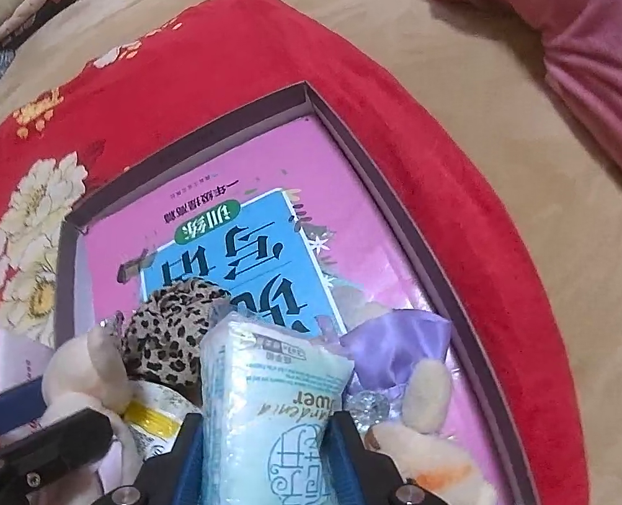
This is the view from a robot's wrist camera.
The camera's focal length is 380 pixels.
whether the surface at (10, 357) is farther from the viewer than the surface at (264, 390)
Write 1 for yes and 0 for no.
1
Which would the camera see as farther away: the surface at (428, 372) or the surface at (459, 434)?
The surface at (459, 434).
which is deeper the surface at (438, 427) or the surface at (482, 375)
The surface at (482, 375).
